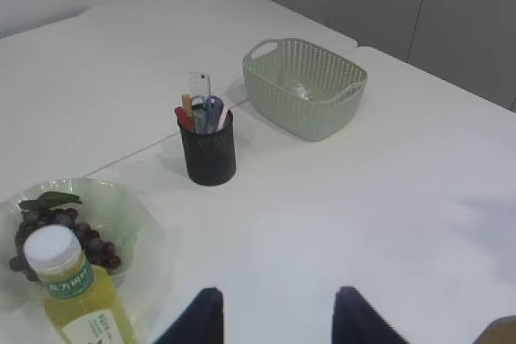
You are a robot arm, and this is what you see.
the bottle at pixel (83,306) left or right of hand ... left
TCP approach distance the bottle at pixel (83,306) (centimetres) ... 23.8
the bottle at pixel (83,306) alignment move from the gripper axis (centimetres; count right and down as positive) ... -17.2, 15.9
